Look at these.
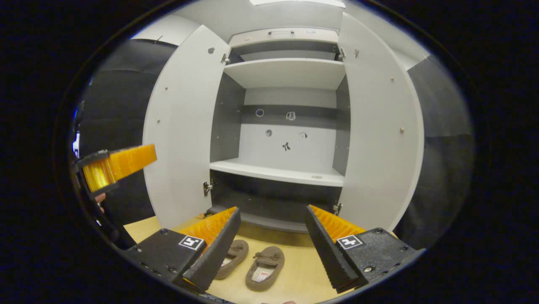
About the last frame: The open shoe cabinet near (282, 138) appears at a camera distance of 63.5 cm.
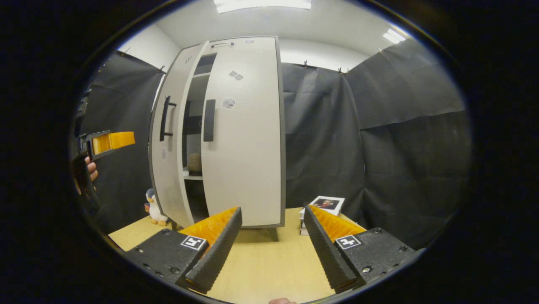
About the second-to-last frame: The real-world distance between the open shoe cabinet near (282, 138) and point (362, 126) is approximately 40.9 cm.
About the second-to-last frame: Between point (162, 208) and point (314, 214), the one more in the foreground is point (314, 214).
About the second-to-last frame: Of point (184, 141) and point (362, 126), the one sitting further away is point (184, 141).
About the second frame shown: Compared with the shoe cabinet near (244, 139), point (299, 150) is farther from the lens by 55.0 cm.
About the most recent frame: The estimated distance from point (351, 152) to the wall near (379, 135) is 28.9 cm.
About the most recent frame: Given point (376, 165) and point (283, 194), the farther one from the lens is point (376, 165).
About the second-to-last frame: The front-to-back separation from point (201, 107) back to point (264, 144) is 28.6 cm.
